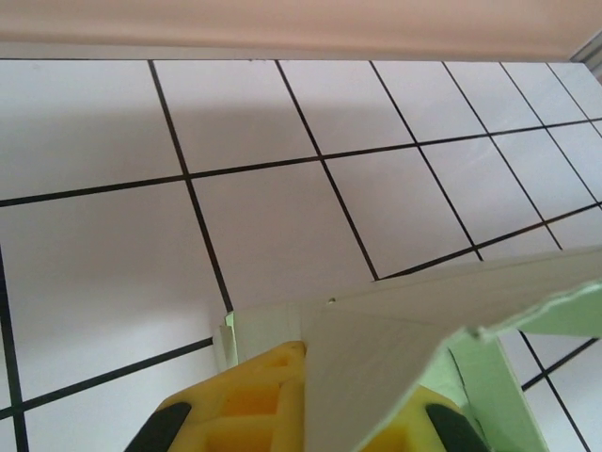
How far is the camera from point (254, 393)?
0.233ft

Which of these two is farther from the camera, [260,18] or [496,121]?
[496,121]

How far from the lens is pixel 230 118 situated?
0.26 metres

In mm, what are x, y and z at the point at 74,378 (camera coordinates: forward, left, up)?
(169, 103, -69)

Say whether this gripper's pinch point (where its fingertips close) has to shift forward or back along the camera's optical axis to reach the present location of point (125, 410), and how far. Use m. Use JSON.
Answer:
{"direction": "forward", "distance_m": 0.077}

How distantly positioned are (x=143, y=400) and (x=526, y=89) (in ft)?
1.63

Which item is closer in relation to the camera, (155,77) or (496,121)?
(155,77)

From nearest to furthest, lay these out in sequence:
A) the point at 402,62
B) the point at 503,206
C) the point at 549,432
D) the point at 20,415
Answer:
the point at 20,415
the point at 549,432
the point at 503,206
the point at 402,62

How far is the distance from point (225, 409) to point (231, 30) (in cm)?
30.9

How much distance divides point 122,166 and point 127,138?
20 millimetres

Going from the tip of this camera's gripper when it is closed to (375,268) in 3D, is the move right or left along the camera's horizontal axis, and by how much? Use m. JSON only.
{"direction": "right", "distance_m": 0.051}

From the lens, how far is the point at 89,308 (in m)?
0.18

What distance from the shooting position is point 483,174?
1.111 ft

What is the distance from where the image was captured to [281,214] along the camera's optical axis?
245mm

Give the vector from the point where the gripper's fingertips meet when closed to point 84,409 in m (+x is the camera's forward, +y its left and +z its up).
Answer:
(0.071, 0.098, -0.047)

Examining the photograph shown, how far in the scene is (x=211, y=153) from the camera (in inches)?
9.68

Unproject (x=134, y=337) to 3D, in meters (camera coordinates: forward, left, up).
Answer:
(0.184, 0.082, -0.055)

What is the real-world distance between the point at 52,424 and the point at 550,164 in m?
0.46

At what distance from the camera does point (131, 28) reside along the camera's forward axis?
26.7 centimetres

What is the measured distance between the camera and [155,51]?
26.7 cm

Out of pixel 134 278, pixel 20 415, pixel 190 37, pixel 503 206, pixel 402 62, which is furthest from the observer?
pixel 402 62

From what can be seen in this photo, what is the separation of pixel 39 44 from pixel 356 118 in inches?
8.97

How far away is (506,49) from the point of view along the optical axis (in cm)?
46.7

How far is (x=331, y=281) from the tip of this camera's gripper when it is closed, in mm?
144

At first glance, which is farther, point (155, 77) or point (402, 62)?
point (402, 62)

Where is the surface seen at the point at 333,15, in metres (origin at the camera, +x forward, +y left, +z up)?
(0.329, -0.030, 0.189)
